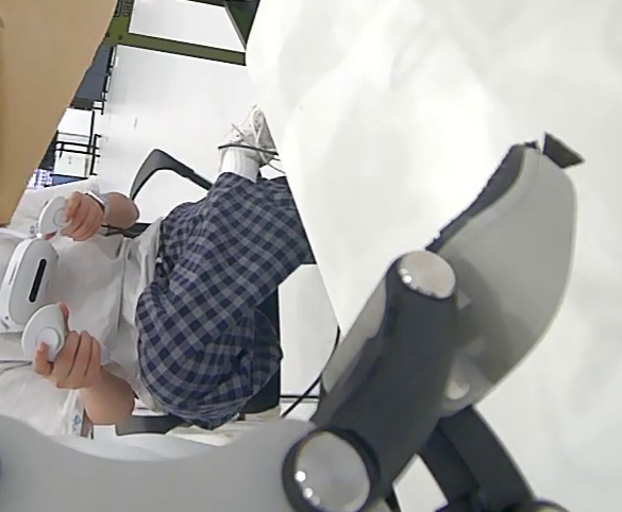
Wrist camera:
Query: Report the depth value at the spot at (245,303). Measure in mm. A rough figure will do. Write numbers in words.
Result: Six hundred seventy-five millimetres.
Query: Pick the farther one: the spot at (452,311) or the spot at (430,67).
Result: The spot at (430,67).
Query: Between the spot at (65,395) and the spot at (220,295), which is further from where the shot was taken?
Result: The spot at (65,395).
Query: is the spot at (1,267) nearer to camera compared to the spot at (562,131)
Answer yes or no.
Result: No.
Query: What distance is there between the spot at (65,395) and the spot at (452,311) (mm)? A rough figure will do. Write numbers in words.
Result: Nine hundred nine millimetres.
